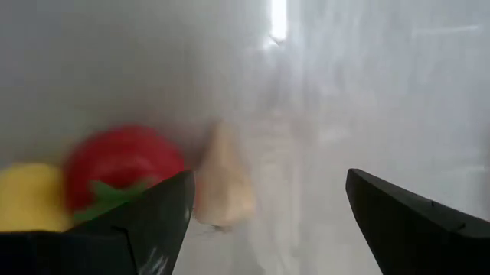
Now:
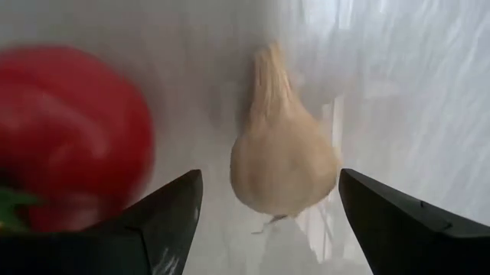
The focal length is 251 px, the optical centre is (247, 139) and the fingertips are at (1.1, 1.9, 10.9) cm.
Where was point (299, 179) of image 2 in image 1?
[220, 202]
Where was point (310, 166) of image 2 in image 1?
[226, 195]
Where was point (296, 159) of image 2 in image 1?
[220, 190]
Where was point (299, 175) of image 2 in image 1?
[220, 200]
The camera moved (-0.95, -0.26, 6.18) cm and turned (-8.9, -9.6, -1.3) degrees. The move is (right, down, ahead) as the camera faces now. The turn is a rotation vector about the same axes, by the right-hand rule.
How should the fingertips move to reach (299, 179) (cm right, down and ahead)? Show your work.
In image 1: (220, 202)
Lens distortion: small
Without the rotation = (220, 202) rotated by (8.9, 9.6, 1.3) degrees = (261, 161)
Disparity in x = 261 - 299 = -38 px
Pixels from centre = 261 - 247 = 14 px
Depth = (focal length × move right - pixels from centre × move ahead) / disparity = (251 × (-0.95) - 14 × 6.18) / (-38) = (-238.45 - 86.52) / (-38) = -324.97 / (-38) = 8.6 cm
Right of the camera = (x - centre x) × depth / focal length = (299 - 247) × 8.6 / 251 = 1.8 cm
Down from the camera = (y - centre y) × depth / focal length = (179 - 139) × 8.6 / 251 = 1.4 cm
Offset = (right, down, depth) - fingertips = (1.8, 1.4, 8.6) - (1.1, 1.9, 10.9) = (0.7, -0.5, -2.3) cm
Would the fingertips close on that exact spot? maybe
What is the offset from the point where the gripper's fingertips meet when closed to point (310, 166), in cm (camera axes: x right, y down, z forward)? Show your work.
In image 1: (226, 195)
Lens distortion: small
Without the rotation = (226, 195) rotated by (8.9, 9.6, 1.3) degrees = (267, 155)
Disparity in x = 267 - 310 = -43 px
Pixels from centre = 267 - 247 = 20 px
Depth = (focal length × move right - pixels from centre × move ahead) / disparity = (251 × (-0.95) - 20 × 6.18) / (-43) = (-238.45 - 123.6) / (-43) = -362.05 / (-43) = 8.4 cm
Right of the camera = (x - centre x) × depth / focal length = (310 - 247) × 8.4 / 251 = 2.1 cm
Down from the camera = (y - centre y) × depth / focal length = (166 - 139) × 8.4 / 251 = 0.9 cm
Offset = (right, down, depth) - fingertips = (2.1, 0.9, 8.4) - (1.1, 1.9, 10.9) = (1.0, -1.0, -2.5) cm
Would the fingertips close on that exact spot? maybe
